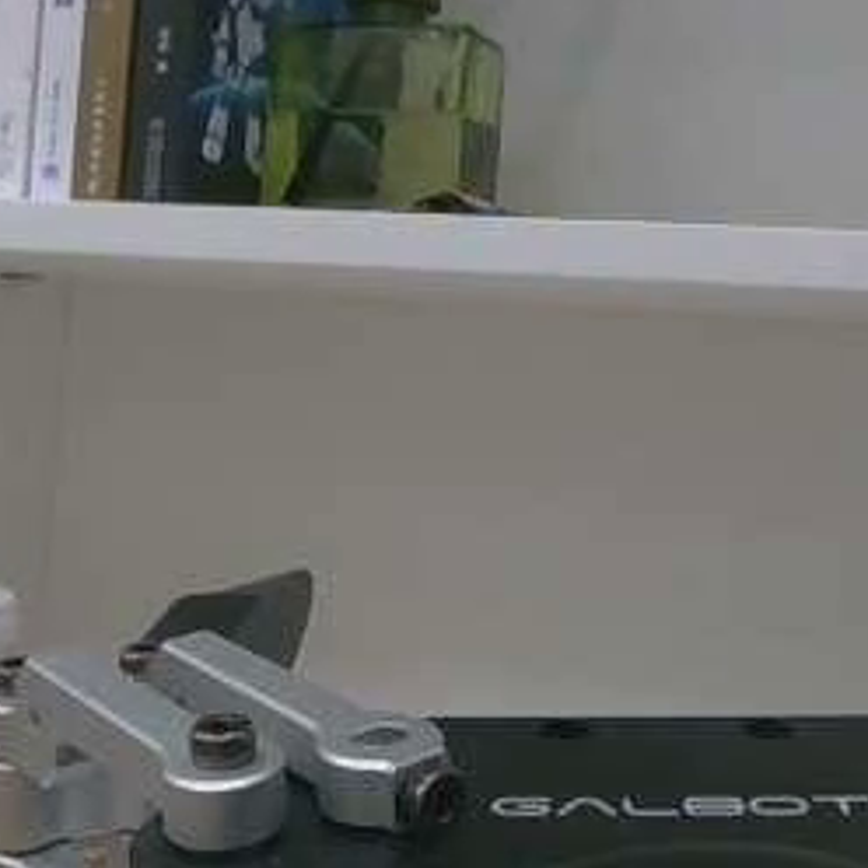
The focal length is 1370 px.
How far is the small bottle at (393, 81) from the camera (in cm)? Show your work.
True size ≈ 9.6 cm
Edges: (269, 74), (503, 88)
Apparent size = √((503 - 269)² + (88 - 74)²) = 234 px
Depth = focal length × true size / apparent size = 1370 × 9.6 / 234 = 56.2 cm
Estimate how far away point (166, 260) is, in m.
0.45
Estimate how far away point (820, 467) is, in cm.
62.7
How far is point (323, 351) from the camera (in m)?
0.68
